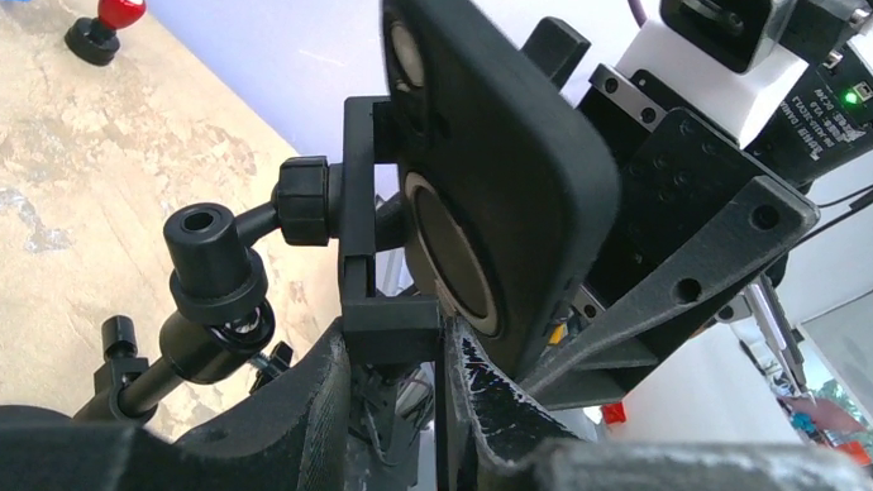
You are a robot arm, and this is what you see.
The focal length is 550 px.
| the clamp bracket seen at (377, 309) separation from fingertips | 1.6 centimetres. |
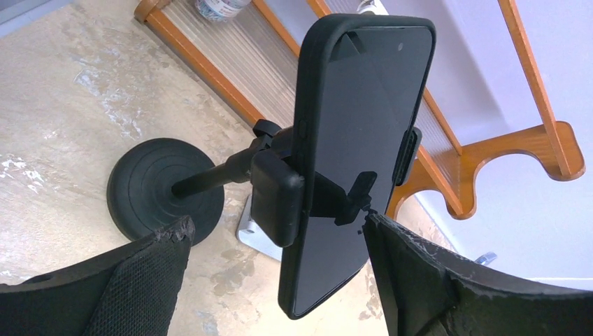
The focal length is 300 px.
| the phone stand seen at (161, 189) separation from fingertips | 17.8 centimetres. |
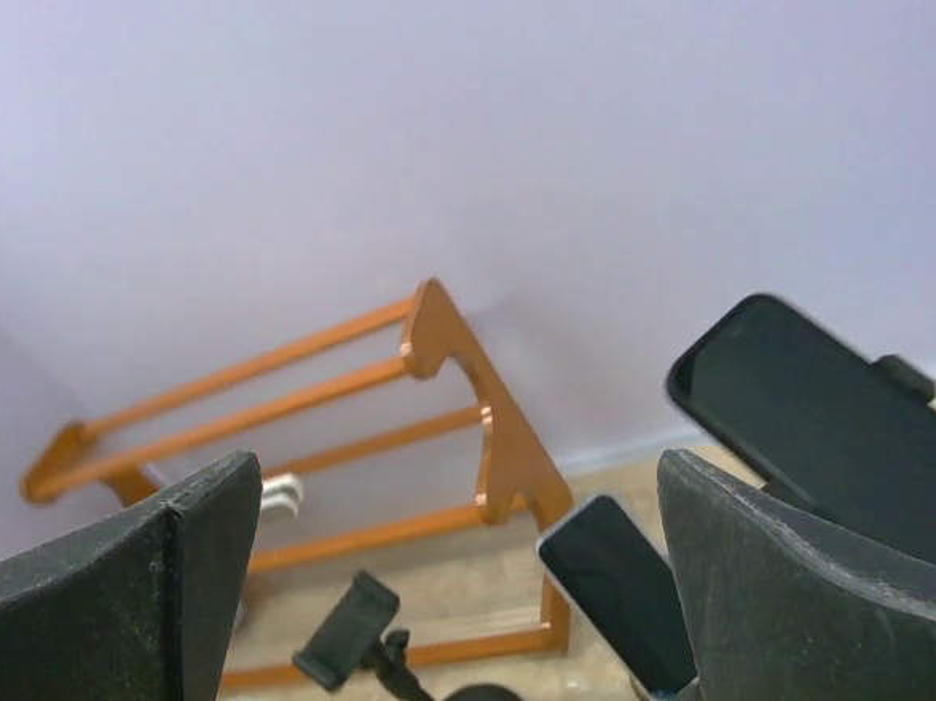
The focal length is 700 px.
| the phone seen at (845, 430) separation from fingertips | 22.0 centimetres. |
